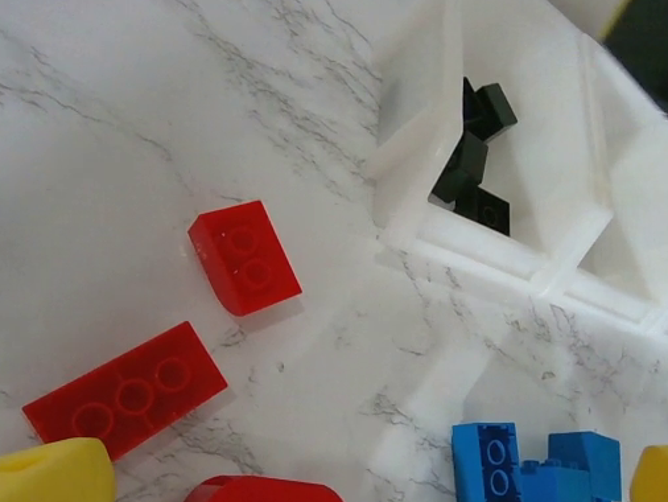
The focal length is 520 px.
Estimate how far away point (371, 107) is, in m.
0.33
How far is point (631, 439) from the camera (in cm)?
39.6
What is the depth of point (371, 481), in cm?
26.1
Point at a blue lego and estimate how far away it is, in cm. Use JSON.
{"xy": [487, 463], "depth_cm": 28.1}
